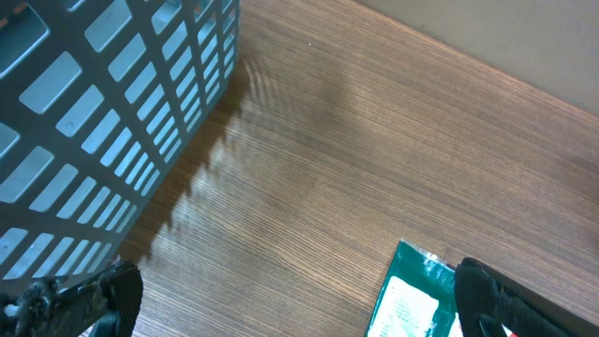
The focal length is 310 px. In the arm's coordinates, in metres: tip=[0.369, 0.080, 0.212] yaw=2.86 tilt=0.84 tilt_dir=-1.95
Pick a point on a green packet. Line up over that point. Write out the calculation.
Green packet: at (415, 312)
Where the gripper would land: (274, 284)
Offset right in the picture ≈ 0.140 m
Offset up in the picture ≈ -0.025 m
Picture right, in the arm's axes = (cos(yaw), sin(yaw)) = (cos(2.86), sin(2.86)) = (-0.961, 0.278)
Picture up, in the arm's axes = (-sin(yaw), cos(yaw)) = (-0.278, -0.961)
Move = offset right × picture right + offset up × picture up = 0.140 × (-0.961, 0.278) + (-0.025) × (-0.278, -0.961) = (-0.128, 0.063) m
Goal = tip + move = (0.369, 0.080) + (-0.128, 0.063) = (0.241, 0.143) m
Distance to move = √((-0.128)² + 0.063²) = 0.143 m
Lined up before the move (within 0.02 m)? 0.143 ≥ 0.02, so no
